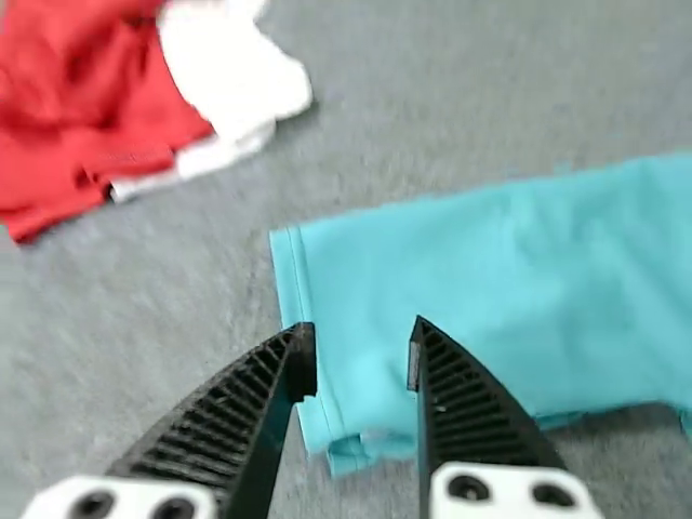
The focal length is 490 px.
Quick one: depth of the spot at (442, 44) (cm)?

39.8 centimeters

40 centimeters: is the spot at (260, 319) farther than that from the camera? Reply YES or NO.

NO

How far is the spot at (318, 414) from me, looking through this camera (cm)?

25.5 centimeters

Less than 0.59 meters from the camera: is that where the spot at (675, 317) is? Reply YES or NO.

YES

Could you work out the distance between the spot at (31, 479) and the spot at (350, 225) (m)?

0.244 meters

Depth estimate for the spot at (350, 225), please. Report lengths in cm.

29.5 centimeters

